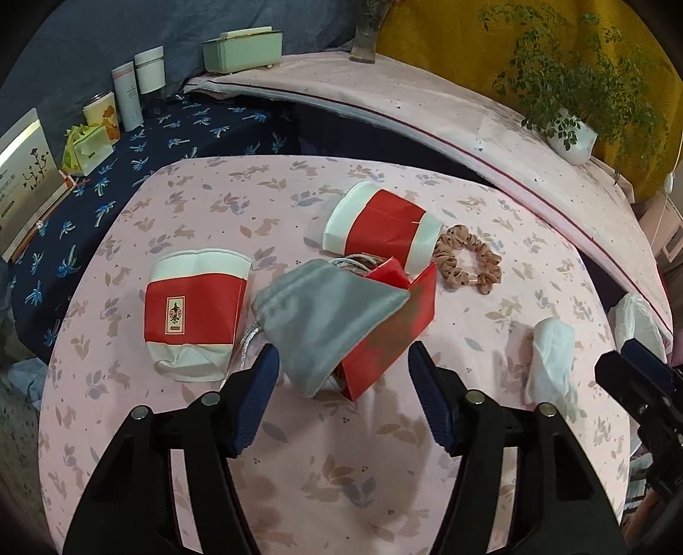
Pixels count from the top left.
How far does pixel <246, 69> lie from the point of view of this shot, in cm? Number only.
49.2
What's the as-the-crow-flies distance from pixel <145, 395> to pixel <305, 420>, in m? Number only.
0.122
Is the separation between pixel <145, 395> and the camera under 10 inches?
Yes.
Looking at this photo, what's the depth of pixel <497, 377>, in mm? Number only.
174
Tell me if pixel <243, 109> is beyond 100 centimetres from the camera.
No.
